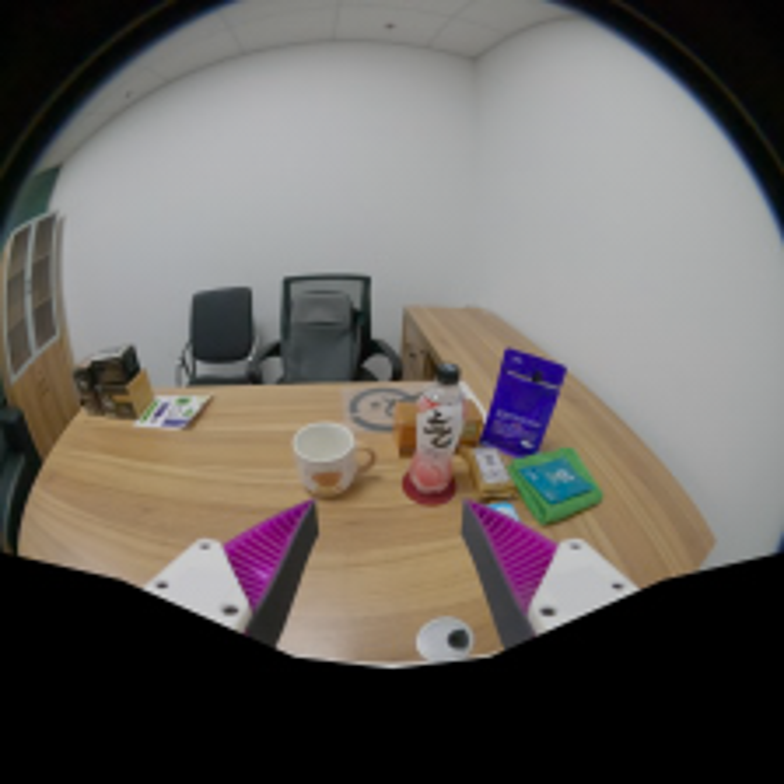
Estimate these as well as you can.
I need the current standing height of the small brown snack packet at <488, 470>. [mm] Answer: Its top is 33 mm up.
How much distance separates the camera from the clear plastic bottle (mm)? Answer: 385 mm, roughly.
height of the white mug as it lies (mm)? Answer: I'd say 88 mm.
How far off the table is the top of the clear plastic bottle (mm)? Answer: Its top is 208 mm up.
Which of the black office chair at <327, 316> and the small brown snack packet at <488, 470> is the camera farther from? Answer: Farther: the black office chair
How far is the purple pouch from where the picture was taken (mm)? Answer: Close to 520 mm.
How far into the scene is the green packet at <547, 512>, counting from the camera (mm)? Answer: I'd estimate 400 mm.
